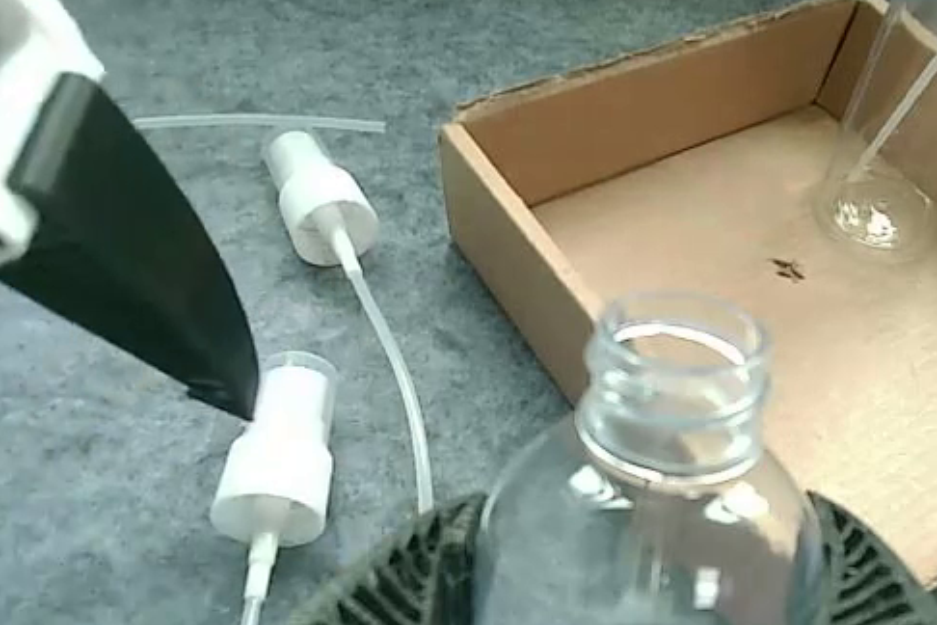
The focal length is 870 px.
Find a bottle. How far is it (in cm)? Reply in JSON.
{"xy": [650, 560], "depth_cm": 10.7}
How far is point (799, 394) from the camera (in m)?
0.238
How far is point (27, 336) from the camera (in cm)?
22.3
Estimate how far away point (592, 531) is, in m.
0.109
